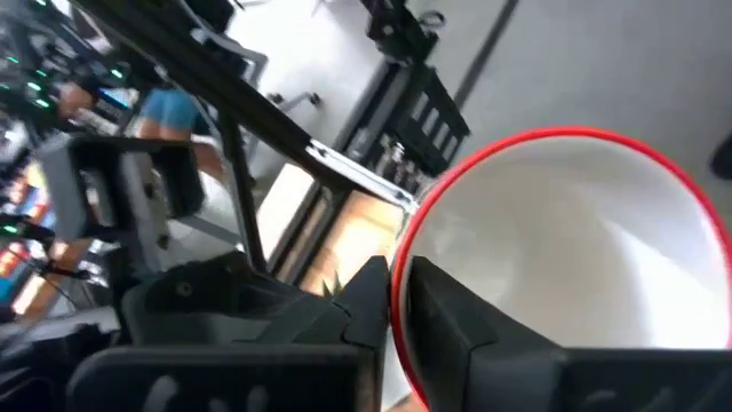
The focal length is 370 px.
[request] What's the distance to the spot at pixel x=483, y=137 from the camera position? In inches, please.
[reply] 57.3 in from the camera.
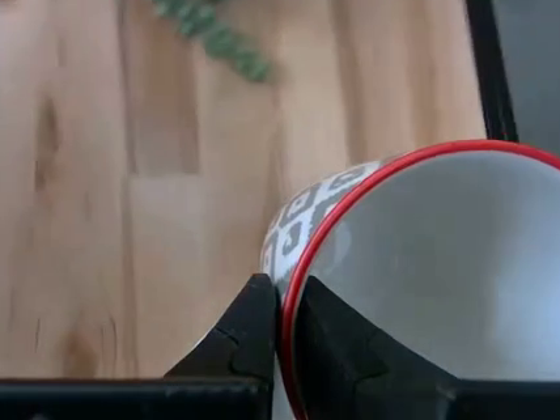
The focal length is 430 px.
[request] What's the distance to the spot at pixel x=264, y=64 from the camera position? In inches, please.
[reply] 10.1 in from the camera.
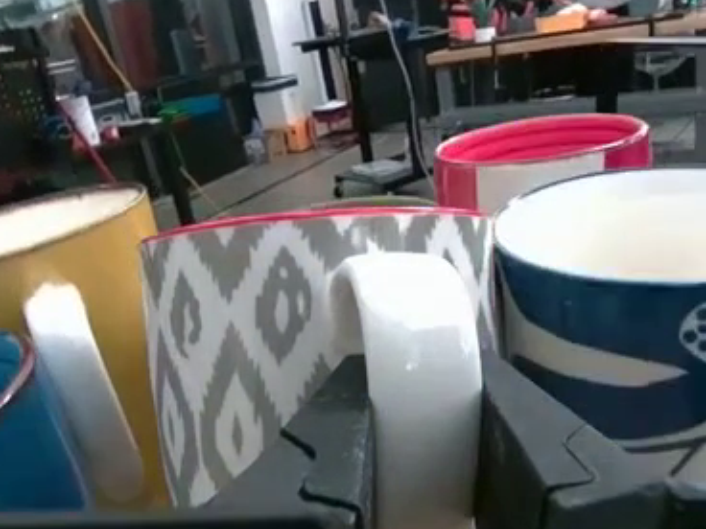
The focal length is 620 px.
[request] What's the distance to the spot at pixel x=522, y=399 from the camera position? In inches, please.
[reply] 3.3 in from the camera.
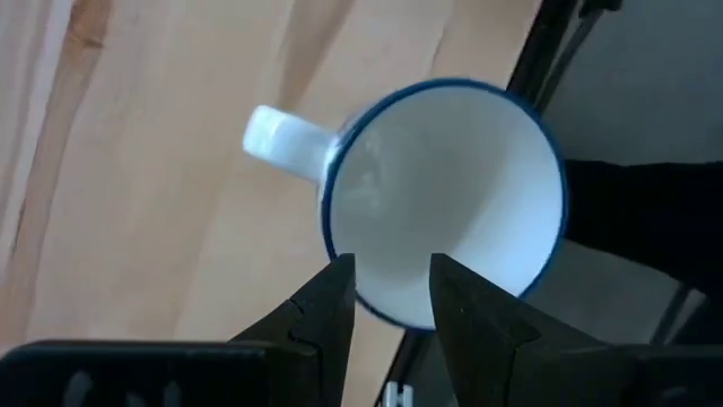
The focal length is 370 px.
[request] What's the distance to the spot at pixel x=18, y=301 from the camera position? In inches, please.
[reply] 7.5 in from the camera.
